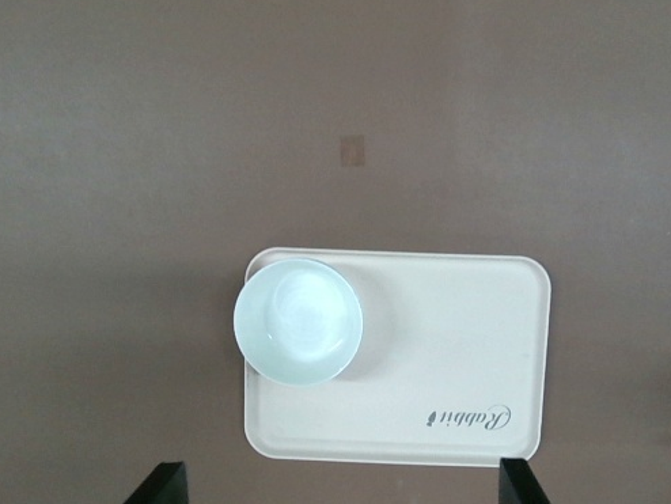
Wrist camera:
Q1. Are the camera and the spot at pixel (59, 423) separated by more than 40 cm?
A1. yes

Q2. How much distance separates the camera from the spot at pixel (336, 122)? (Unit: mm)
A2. approx. 527 mm

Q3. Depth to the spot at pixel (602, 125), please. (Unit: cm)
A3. approx. 50.0 cm

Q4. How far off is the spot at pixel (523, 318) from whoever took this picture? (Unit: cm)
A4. approx. 51.9 cm

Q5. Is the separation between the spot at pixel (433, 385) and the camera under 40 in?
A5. yes

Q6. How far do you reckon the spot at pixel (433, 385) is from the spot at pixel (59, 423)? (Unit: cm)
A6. approx. 40.2 cm

